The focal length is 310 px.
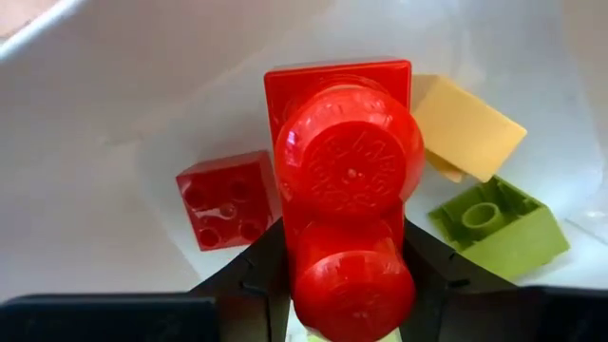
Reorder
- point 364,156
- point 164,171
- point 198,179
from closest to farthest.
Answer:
1. point 364,156
2. point 198,179
3. point 164,171

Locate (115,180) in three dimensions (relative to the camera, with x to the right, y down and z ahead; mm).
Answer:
(-85, 3, 135)

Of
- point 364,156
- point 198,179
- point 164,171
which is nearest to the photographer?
point 364,156

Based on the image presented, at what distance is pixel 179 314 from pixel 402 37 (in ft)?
0.37

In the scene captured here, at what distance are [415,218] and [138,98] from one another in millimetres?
126

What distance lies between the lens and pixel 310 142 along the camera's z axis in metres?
0.06

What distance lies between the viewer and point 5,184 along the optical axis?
0.14 meters

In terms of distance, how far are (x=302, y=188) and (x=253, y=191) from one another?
5.2 cm

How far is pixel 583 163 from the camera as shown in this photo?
0.12 metres

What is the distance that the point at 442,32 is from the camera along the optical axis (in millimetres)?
112

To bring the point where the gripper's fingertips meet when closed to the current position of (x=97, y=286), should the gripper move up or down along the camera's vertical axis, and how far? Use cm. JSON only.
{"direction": "down", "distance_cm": 3.9}

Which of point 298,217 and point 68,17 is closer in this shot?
point 298,217

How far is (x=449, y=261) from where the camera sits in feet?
0.23

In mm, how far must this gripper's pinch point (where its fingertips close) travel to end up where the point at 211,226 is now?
46

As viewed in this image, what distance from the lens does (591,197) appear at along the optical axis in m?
0.13

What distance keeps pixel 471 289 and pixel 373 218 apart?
0.02 m

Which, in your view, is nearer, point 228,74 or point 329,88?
point 329,88

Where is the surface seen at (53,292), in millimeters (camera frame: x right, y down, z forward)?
(-132, 62, 159)

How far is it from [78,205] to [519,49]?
0.20m

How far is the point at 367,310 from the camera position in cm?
6.2

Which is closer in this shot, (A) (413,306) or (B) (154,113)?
(A) (413,306)

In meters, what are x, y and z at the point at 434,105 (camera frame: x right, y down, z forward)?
(0.037, -0.020, 0.089)

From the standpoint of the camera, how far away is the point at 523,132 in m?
0.09

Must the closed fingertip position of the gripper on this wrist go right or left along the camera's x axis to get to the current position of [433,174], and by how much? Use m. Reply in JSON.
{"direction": "right", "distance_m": 0.041}

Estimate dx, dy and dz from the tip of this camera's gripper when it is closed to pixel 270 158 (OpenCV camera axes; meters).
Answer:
(-0.025, -0.025, 0.016)

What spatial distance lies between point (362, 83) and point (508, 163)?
0.09 metres

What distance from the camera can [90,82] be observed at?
12.6 centimetres
